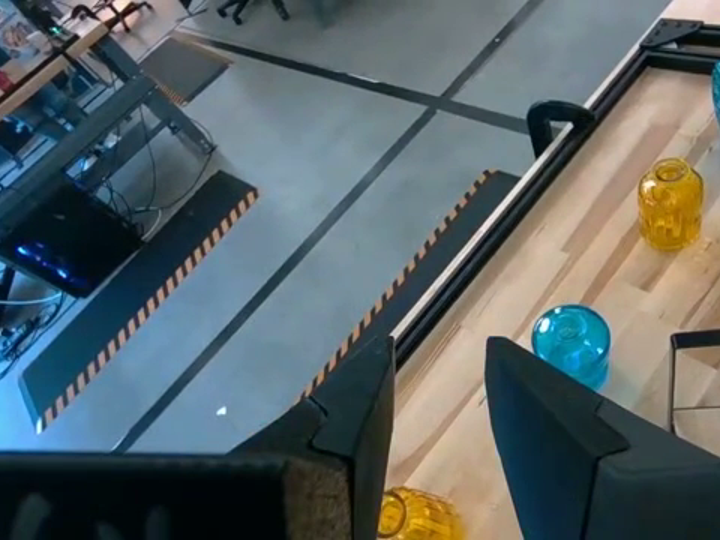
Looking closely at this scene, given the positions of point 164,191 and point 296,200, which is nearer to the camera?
point 296,200

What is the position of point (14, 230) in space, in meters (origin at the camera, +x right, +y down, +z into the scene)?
(-1.639, -0.188, 2.446)

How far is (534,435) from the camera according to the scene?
0.244 ft

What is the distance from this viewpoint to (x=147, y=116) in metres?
3.270

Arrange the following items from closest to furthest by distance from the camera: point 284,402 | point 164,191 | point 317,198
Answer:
point 284,402
point 317,198
point 164,191

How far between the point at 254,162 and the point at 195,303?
0.897 meters

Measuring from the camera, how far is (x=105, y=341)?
2456 millimetres

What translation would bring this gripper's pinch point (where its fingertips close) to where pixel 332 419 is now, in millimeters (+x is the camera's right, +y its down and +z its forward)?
(-23, 0, -41)

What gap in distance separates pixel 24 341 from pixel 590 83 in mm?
3140

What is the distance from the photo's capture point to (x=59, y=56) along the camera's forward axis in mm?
2324

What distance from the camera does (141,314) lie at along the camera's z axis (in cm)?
244.1

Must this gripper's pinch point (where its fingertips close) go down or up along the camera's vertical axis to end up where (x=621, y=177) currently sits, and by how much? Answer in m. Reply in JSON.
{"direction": "up", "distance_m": 0.137}

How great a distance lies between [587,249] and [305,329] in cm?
144.7

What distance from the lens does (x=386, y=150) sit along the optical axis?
2.296 metres

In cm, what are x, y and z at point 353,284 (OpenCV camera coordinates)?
(-2.2, 5.6, 191.1)

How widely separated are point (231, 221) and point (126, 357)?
0.806 metres

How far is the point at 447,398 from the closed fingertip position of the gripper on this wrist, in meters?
0.454

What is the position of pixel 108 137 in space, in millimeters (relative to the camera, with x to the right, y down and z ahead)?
(-1526, -810, 3099)

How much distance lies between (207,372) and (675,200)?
1.873 m

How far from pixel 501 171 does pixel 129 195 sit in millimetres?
2274

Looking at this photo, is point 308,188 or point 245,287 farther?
point 308,188

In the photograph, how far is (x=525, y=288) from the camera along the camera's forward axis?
1.861 ft

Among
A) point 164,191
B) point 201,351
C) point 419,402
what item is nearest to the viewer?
point 419,402

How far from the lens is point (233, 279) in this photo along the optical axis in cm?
226.8

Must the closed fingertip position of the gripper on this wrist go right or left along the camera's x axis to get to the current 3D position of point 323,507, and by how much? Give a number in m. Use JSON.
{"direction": "left", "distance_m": 0.023}

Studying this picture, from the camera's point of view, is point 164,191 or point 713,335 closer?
point 713,335

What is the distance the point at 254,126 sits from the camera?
3001 millimetres
